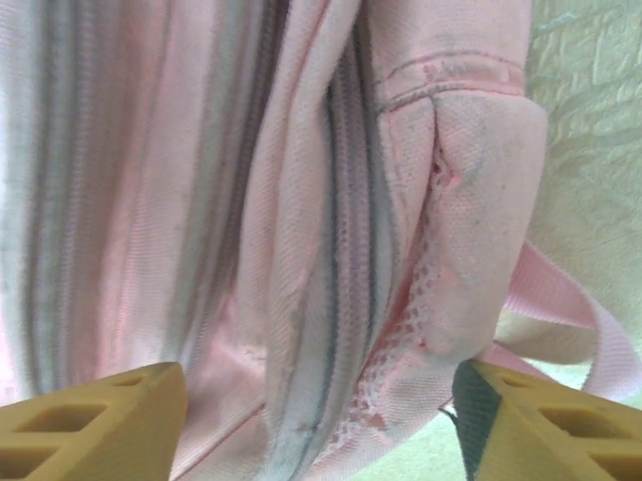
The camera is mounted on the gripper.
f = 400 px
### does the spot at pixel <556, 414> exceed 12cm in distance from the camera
no

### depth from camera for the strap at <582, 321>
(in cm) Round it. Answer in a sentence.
The camera is 11cm from the strap at <582, 321>.

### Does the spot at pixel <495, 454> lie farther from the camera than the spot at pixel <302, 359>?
no

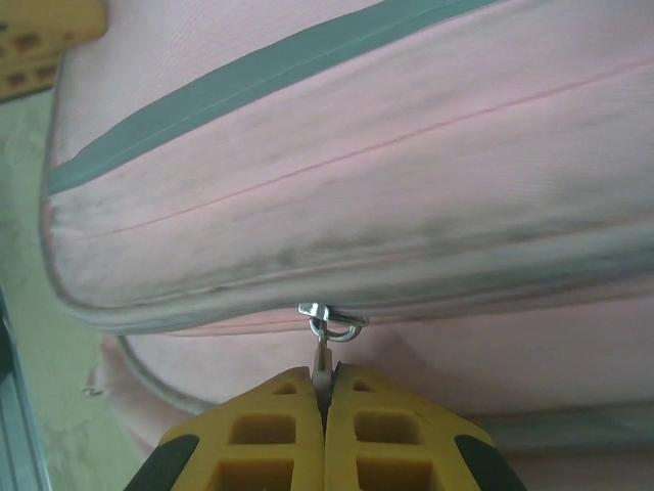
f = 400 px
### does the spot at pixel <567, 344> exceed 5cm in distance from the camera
yes

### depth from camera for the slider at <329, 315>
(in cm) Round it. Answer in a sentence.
The camera is 9cm from the slider at <329, 315>.

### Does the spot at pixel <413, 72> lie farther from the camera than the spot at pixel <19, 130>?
no

